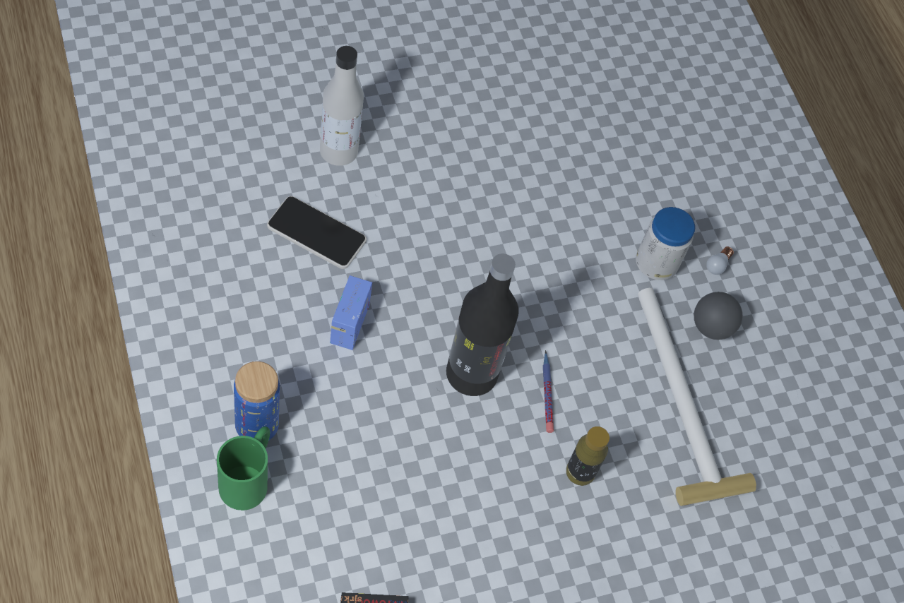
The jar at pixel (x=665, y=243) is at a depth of 2.05 meters.
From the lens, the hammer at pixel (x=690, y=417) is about 1.99 meters away.
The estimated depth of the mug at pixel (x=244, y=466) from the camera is 1.90 meters.
